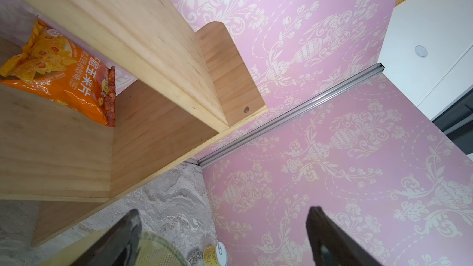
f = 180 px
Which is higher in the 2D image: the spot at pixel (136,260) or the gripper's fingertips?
The gripper's fingertips
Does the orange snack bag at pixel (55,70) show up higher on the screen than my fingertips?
Yes
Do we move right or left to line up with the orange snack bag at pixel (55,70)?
Left
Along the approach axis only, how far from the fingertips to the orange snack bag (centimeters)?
18.8 cm
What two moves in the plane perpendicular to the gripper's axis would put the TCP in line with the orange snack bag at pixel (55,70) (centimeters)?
23.4 cm left and 2.2 cm up
